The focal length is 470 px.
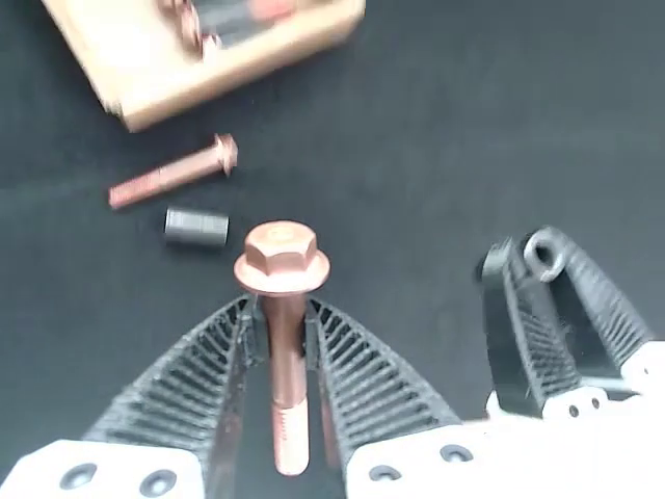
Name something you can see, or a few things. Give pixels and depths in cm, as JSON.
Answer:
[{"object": "copper bolt", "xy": [281, 353], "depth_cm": 13.0}, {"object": "loose bolt", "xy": [171, 176], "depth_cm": 28.2}, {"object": "loose sleeve", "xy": [197, 228], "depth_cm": 28.3}]

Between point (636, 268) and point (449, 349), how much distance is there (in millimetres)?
159

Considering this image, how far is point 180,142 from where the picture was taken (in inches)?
11.29

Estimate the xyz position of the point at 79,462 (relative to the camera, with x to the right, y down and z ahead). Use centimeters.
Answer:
(-3.9, 3.3, 7.3)

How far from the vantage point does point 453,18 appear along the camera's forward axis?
0.33 metres

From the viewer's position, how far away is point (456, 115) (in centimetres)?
32.5

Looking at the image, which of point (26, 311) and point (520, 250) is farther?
point (26, 311)

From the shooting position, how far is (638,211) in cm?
35.0

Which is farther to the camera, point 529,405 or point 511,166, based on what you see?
point 511,166

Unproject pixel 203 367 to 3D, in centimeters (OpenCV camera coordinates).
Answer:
(-2.8, 2.5, 10.0)

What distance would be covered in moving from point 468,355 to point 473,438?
247 millimetres

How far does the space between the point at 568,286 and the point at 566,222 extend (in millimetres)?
174

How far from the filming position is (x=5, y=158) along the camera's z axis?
0.27 m

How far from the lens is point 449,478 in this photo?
2.84 inches

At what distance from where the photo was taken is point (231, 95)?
0.30 m

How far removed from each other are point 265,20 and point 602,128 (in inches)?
9.95

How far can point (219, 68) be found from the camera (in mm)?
289
